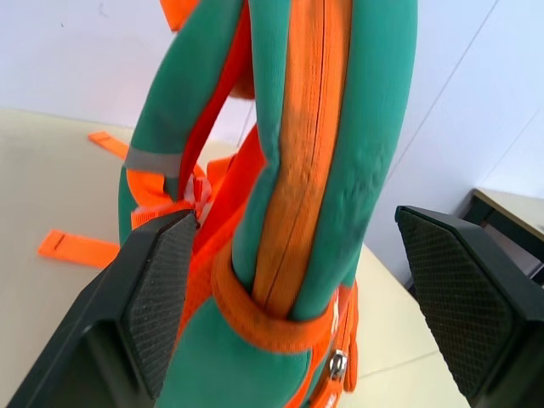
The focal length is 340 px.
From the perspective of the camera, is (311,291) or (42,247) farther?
(42,247)

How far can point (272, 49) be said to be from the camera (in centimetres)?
8.4

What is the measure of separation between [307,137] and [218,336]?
0.065m

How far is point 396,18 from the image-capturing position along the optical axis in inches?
3.41

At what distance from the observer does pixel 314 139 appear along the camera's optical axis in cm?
8.3

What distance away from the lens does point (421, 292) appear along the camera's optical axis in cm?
8.8

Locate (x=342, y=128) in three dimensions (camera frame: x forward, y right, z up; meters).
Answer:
(0.084, 0.019, 0.019)

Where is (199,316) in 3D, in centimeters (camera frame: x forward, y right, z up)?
(10.5, -2.1, -3.6)

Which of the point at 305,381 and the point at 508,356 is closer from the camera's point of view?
the point at 508,356

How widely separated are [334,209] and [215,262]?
0.139ft

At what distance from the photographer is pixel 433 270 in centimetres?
8.2

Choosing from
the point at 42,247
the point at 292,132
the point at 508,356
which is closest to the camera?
the point at 508,356

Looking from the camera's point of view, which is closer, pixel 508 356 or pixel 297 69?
pixel 508 356

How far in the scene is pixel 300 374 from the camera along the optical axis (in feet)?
0.334

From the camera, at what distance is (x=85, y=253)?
0.262 metres

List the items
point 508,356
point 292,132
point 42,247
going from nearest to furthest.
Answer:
point 508,356 → point 292,132 → point 42,247

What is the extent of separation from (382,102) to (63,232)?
0.945 feet

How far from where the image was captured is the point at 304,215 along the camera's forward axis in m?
0.085

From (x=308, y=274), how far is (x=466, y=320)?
0.037m

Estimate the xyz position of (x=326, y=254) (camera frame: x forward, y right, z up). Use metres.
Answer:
(0.088, 0.016, -0.013)

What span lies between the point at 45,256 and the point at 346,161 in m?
0.259

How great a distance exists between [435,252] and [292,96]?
5.2 centimetres

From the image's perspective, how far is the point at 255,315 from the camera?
0.095 metres
